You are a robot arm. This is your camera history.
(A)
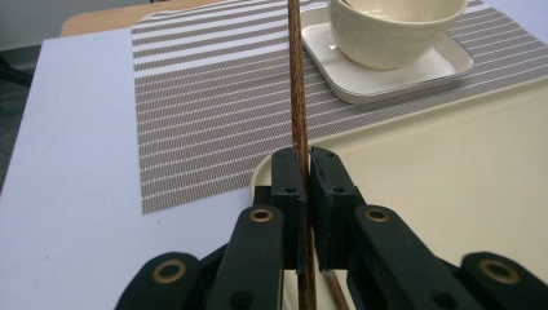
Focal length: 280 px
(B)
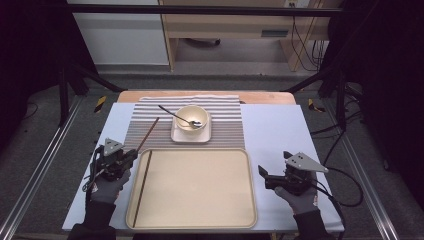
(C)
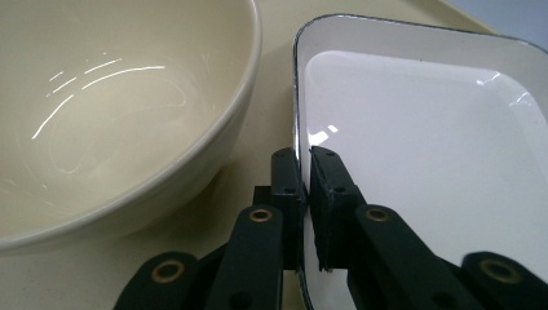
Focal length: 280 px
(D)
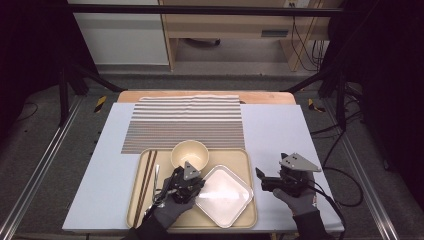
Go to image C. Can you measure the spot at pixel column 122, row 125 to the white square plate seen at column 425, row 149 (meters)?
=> 0.149 m
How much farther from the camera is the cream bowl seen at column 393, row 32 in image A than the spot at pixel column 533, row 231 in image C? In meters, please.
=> 0.115 m
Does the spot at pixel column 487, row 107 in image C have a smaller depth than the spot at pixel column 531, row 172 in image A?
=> yes
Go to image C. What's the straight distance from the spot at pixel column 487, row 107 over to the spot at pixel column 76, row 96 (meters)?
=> 0.221 m
